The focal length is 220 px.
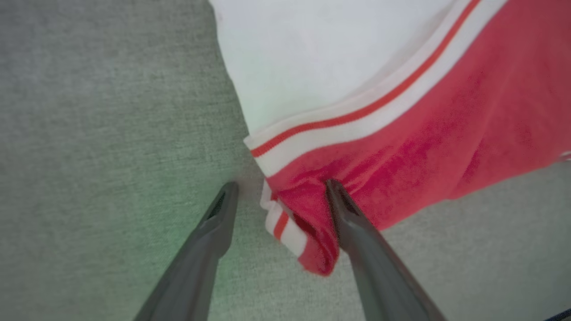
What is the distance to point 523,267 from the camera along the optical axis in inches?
5.42

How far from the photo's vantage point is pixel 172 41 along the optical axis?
11.0 centimetres

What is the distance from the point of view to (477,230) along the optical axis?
0.13 m

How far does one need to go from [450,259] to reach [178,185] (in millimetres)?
166

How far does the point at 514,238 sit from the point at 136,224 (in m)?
0.23

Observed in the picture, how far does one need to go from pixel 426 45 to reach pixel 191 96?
0.12 m

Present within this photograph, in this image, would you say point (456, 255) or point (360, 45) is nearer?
point (360, 45)

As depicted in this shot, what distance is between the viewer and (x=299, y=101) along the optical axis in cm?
9.8

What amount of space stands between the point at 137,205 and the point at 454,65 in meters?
0.18

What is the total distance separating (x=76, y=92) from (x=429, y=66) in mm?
183

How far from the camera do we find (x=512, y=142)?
4.74 inches

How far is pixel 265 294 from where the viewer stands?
0.406 ft

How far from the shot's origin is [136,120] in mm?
111

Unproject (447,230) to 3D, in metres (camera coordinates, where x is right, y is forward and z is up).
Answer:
(0.097, 0.127, -0.047)

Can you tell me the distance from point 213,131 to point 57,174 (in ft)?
0.29

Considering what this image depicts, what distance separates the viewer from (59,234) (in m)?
0.11

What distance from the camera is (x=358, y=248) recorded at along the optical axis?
0.07 meters

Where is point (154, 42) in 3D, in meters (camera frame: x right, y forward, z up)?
(-0.067, 0.109, 0.056)

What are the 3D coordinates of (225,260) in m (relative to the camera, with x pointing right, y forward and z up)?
(-0.032, 0.119, -0.060)
